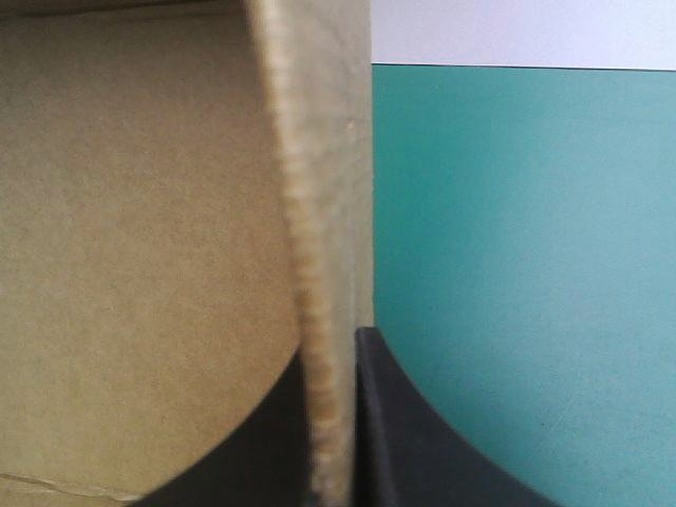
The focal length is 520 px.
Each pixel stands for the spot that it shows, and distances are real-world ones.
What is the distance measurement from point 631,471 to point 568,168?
0.231m

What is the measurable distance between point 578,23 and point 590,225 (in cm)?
21.6

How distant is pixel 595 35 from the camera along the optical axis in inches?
19.24

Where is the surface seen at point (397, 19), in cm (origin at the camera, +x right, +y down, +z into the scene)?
(6.8, -23.6, 59.0)

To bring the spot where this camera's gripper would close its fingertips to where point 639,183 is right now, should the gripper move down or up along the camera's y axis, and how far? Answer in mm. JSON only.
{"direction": "up", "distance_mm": 68}

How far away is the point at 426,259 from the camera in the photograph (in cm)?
44.6

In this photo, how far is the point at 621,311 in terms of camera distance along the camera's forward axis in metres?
0.371

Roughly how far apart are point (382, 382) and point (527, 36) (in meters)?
0.510

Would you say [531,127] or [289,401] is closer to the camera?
[289,401]

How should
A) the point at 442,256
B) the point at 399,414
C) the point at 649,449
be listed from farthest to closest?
the point at 442,256 > the point at 649,449 > the point at 399,414

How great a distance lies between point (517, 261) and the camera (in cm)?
41.6

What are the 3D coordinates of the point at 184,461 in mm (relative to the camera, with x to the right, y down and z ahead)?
(-59, 90, 204)

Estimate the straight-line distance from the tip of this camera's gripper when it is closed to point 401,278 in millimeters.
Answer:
328

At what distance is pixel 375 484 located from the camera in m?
0.068

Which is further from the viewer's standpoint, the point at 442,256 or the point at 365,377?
the point at 442,256

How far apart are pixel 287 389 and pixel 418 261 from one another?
1.200 ft

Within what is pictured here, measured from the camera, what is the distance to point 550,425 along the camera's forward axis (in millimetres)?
353

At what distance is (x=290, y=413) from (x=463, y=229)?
1.259 feet

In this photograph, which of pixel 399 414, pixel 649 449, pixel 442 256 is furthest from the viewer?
pixel 442 256

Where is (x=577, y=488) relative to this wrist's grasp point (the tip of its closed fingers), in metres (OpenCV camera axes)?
(0.150, 0.132, 0.210)

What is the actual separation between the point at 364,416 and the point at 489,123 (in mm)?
448

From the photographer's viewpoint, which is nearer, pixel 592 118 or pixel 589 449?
pixel 589 449

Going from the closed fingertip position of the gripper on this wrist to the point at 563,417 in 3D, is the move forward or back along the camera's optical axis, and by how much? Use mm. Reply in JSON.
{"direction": "forward", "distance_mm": 230}

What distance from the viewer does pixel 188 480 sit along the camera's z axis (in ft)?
0.211

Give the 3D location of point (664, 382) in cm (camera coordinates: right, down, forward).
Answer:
(21.2, 10.0, 34.1)

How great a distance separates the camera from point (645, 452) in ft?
1.073

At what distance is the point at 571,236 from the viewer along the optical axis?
0.410 meters
